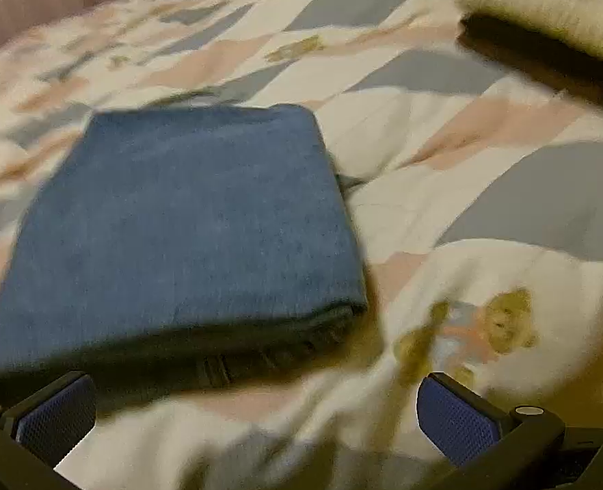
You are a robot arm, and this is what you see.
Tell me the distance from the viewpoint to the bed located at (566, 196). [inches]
approx. 11.7 in
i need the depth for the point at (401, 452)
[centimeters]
approx. 24.7 cm
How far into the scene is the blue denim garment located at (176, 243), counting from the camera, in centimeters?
approx. 30.4 cm
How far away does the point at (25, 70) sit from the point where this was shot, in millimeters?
approx. 996 mm
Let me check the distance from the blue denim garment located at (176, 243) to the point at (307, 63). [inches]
approx. 15.1 in
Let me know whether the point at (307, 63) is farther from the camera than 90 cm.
no
